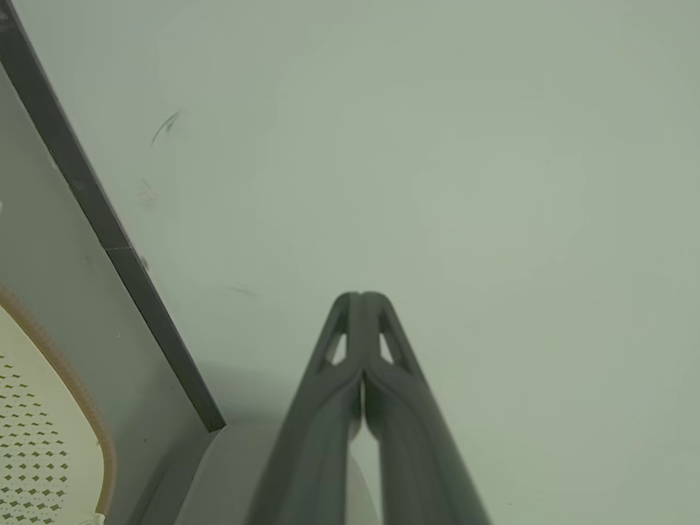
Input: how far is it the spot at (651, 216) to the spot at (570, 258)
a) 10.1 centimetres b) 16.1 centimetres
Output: a
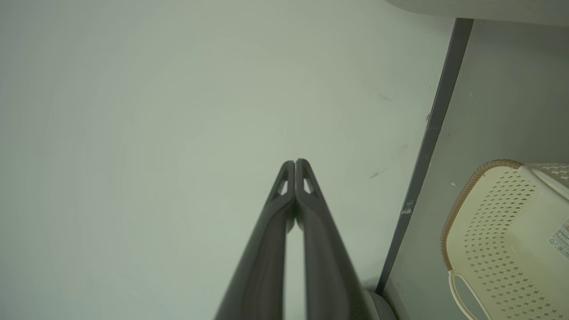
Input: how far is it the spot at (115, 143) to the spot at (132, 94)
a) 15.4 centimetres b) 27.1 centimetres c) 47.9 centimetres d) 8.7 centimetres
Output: d
